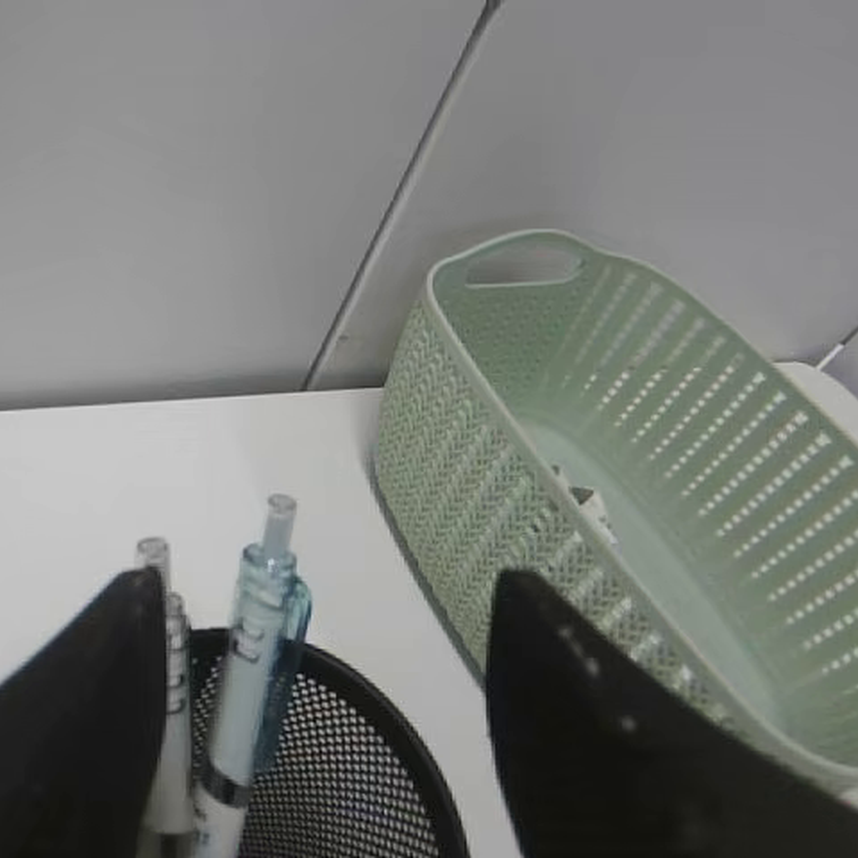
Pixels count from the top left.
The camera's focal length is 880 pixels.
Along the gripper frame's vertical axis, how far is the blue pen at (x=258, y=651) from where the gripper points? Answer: 2.4 centimetres down
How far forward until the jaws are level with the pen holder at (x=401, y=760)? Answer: 3.8 centimetres
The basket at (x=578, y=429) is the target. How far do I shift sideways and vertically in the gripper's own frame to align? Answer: 12.4 centimetres right / 9.1 centimetres down
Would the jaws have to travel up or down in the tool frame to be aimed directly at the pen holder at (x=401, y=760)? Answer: down
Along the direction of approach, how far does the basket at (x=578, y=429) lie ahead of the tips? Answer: 28.3 centimetres
